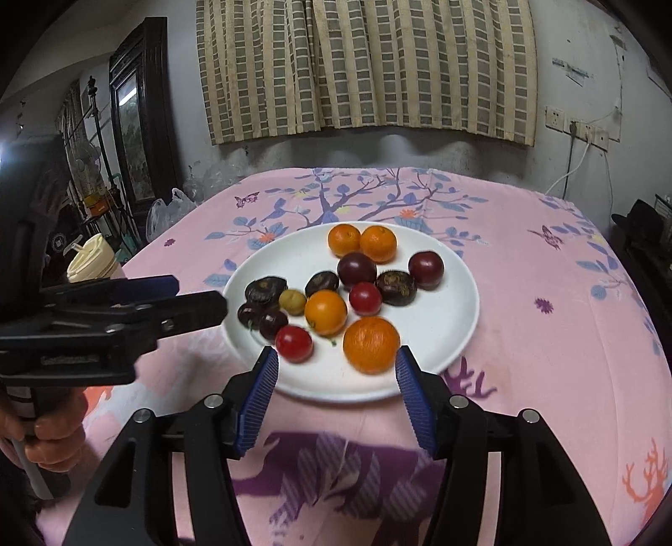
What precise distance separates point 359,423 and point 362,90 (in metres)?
0.94

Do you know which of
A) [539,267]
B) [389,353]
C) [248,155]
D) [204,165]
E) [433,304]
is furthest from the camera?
[204,165]

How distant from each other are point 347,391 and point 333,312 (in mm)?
66

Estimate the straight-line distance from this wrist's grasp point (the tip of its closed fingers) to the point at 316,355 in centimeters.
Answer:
9.3

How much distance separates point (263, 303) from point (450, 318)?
18.0cm

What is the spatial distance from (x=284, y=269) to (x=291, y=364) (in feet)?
0.46

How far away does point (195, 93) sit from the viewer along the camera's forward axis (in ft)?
3.17

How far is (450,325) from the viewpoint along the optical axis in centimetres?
21.8

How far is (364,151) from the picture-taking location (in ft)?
3.16

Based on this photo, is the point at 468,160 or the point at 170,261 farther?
the point at 468,160

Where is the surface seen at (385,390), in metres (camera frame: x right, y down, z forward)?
(0.030, 0.067, 0.154)

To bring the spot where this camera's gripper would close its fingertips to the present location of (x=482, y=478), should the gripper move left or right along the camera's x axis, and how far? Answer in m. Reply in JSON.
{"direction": "right", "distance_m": 0.035}

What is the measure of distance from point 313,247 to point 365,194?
203 mm

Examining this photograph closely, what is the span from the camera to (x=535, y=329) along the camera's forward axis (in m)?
0.21

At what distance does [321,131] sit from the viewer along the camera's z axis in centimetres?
96.0

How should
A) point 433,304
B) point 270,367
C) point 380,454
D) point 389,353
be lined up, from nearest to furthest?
1. point 270,367
2. point 380,454
3. point 389,353
4. point 433,304

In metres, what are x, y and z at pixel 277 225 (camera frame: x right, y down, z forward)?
(-0.102, -0.103, 0.423)

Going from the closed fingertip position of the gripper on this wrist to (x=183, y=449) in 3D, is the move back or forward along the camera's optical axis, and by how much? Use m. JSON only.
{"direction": "back", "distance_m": 0.069}

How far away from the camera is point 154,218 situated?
0.99 m

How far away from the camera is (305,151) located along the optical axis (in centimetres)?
104.5

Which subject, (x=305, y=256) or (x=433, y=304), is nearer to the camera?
(x=433, y=304)

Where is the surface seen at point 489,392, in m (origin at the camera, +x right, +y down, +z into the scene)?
(0.124, 0.087, 0.171)

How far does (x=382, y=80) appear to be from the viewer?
719 millimetres

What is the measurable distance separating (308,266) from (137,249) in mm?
2124

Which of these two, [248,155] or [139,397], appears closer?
[139,397]

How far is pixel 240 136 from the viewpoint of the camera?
97.3 cm

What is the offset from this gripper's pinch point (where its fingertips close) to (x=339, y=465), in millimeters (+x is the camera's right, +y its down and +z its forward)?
(0, 88, 19)
